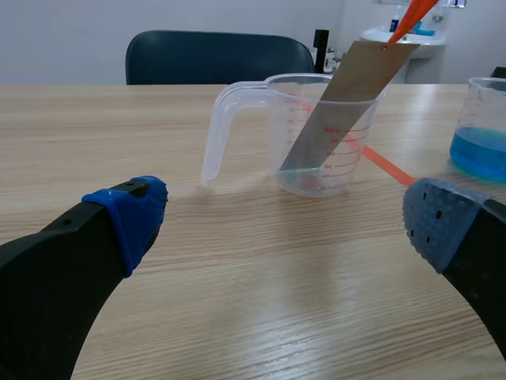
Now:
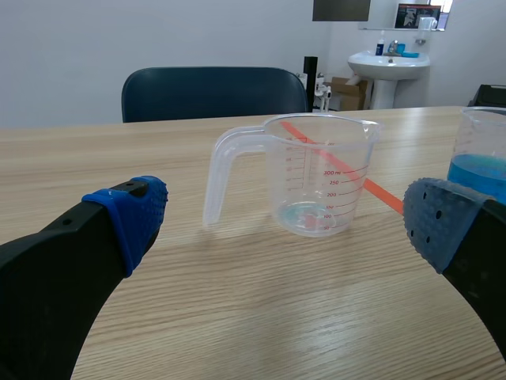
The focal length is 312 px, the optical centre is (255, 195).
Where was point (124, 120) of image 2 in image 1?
[127, 82]
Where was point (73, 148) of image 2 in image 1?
[76, 106]
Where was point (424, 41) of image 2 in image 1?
[441, 18]
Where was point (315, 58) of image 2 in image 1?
[327, 32]
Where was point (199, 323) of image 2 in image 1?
[193, 267]
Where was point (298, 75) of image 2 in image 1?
[308, 48]
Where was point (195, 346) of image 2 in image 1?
[188, 287]
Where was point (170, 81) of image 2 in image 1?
[175, 44]
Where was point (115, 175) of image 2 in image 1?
[116, 132]
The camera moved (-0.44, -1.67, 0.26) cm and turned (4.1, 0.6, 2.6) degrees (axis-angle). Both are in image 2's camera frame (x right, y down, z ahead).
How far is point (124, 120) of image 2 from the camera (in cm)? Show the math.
Same point in image 1: (127, 82)
Lens distortion: small
Corrected for the turn = (127, 82) rotated by (-4.1, -0.6, -2.6) degrees = (122, 112)
Shift in y = 112 − 120 = -8 px, too small to triangulate
Depth by eye ≈ 66.9 cm
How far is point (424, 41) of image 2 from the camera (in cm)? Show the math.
Same point in image 1: (441, 18)
Lens distortion: small
Corrected for the turn = (441, 18) rotated by (-4.1, -0.6, -2.6) degrees = (422, 40)
Shift in x = 422 − 424 = -2 px, too small to triangulate
Depth by eye ≈ 245.2 cm
